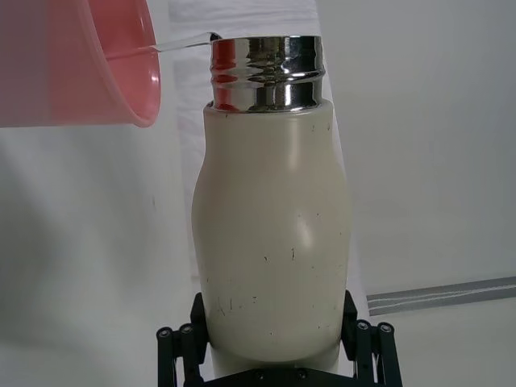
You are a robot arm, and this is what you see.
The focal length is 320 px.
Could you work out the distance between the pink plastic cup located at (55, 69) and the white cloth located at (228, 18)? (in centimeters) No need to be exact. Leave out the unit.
67
